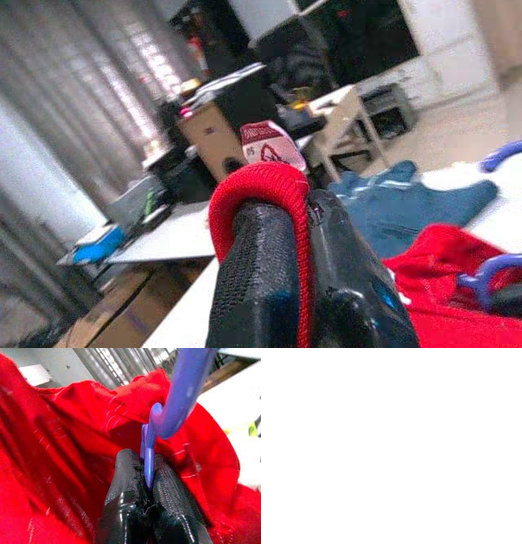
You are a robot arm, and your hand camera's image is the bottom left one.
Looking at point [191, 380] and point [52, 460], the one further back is point [52, 460].
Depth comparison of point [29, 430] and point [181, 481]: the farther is point [29, 430].
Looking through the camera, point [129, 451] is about 8.2 centimetres away.
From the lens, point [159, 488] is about 6.4 centimetres away.
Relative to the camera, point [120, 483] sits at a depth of 6.2 centimetres.
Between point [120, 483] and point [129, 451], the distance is 2.3 centimetres.
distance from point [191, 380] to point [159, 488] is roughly 4.0 centimetres
